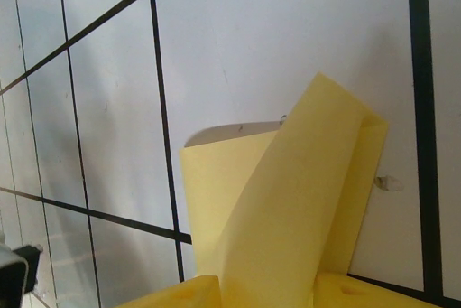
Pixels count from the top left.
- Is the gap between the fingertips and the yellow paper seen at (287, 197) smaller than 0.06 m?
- yes
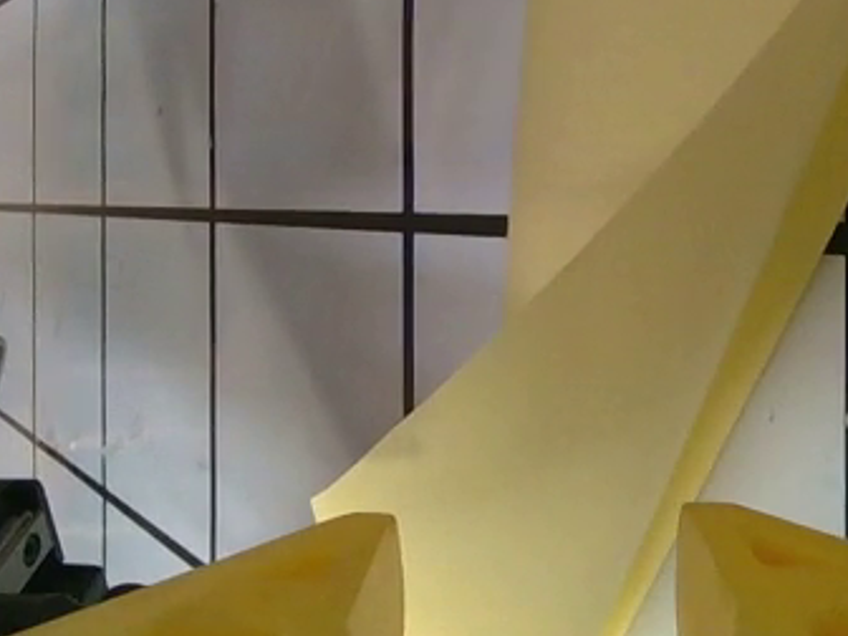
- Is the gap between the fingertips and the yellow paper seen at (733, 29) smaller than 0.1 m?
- yes
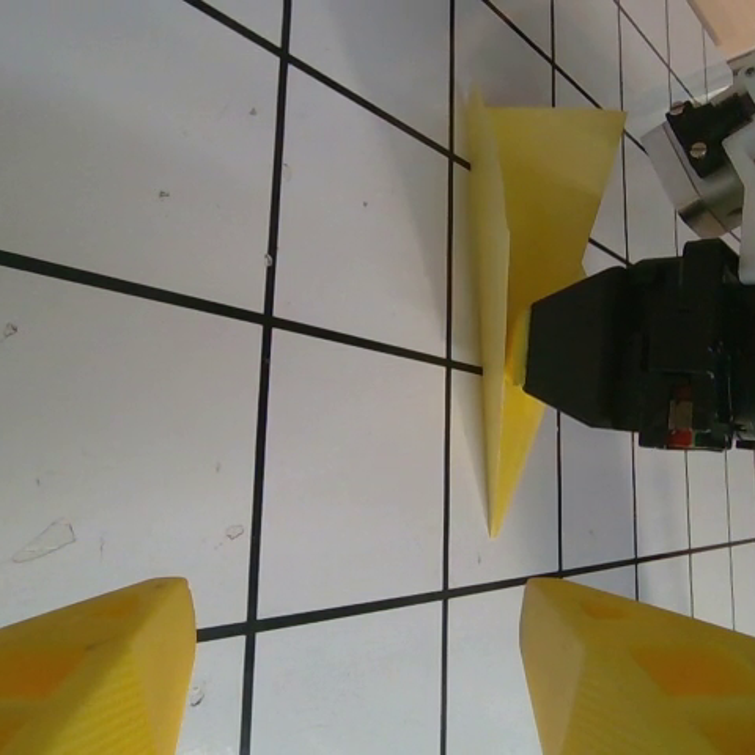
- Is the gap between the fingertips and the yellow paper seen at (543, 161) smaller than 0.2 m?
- no
